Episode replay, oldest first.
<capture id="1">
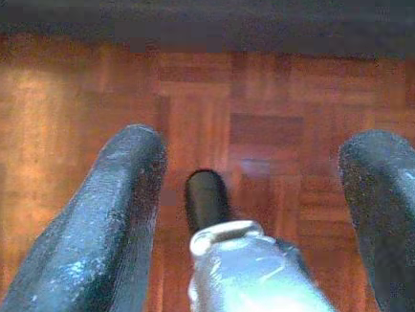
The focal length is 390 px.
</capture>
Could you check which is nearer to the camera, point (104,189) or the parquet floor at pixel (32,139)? Point (104,189)
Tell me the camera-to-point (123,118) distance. Approximately 68.0 centimeters
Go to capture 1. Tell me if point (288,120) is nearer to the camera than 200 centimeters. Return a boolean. True
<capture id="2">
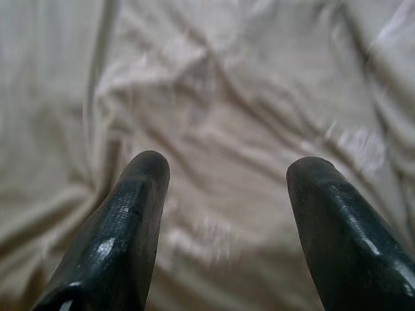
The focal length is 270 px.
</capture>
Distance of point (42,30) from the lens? Approximately 40.3 centimeters
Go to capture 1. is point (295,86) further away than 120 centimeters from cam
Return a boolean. False
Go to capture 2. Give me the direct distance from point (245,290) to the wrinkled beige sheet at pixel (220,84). Approximately 26.3 centimeters
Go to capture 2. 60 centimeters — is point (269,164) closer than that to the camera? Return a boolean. True
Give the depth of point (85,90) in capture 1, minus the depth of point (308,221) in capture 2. 59.1 centimeters
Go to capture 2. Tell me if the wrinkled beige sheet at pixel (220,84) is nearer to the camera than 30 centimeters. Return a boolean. False
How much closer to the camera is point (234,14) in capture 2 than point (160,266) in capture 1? 27.2 centimeters
